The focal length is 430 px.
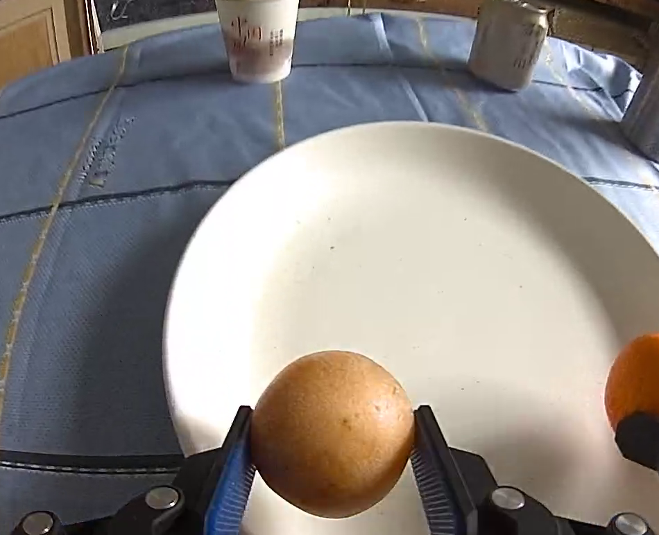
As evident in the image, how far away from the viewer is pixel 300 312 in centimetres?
18.9

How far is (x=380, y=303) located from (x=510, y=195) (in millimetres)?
113

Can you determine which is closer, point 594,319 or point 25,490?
point 25,490

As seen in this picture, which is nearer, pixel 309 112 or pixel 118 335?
pixel 118 335

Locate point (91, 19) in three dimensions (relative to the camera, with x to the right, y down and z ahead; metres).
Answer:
(-0.605, -0.657, 0.837)

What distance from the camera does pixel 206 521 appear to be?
0.067 metres

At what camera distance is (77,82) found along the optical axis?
0.350m

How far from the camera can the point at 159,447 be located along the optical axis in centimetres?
15.5

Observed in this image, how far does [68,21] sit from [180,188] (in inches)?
38.86

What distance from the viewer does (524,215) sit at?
234 mm

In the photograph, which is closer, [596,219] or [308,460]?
[308,460]

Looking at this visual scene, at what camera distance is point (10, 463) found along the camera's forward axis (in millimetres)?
141

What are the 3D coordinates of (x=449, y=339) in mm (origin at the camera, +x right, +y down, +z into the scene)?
(54, 32, 185)

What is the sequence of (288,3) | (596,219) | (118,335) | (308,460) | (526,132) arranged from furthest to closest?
(526,132), (288,3), (596,219), (118,335), (308,460)

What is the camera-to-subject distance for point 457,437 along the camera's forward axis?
15.7 cm

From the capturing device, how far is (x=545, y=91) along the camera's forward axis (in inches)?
14.77

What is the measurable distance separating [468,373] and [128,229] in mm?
198

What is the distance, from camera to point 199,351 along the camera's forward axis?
0.504 ft

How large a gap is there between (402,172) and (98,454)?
0.212m

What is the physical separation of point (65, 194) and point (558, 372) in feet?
1.025

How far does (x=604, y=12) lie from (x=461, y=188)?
135.4cm

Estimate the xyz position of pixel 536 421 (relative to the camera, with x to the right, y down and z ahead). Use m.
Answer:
(0.091, 0.065, 0.162)

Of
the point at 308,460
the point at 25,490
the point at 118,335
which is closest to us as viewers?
the point at 308,460
